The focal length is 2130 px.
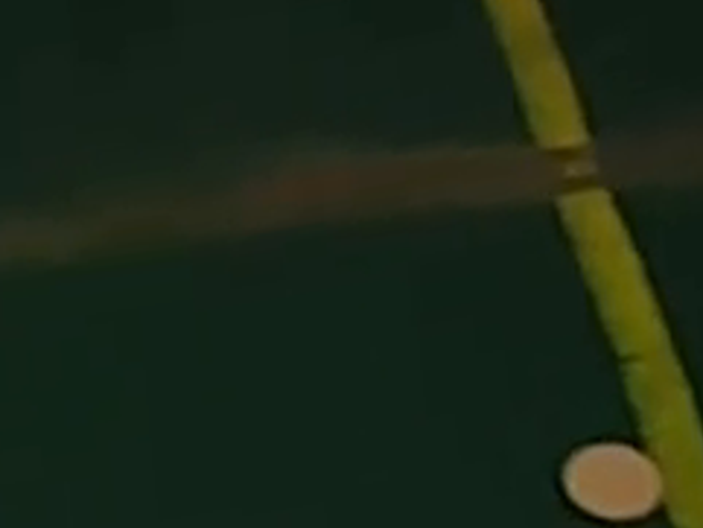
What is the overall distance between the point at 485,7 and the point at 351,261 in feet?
0.525

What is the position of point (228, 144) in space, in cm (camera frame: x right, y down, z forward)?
(-5.1, -4.9, 88.5)

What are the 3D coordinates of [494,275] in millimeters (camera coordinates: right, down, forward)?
(53, 5, 805)

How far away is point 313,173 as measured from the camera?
84.1cm

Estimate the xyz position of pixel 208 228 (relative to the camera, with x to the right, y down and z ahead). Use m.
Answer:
(-0.054, -0.013, 0.810)

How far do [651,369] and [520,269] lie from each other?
6.4cm

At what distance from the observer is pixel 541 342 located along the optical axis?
790 mm

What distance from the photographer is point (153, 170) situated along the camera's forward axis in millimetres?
876

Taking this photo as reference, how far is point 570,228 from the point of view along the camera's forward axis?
827 mm

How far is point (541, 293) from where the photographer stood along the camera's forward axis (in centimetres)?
80.0

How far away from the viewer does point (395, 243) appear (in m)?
0.813

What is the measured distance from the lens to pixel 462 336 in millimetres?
796

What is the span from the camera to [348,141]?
2.799ft

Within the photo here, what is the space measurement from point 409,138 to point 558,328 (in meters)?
0.106

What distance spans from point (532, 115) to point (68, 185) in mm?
190

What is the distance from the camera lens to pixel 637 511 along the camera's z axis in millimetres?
723

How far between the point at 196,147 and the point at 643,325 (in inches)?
8.30
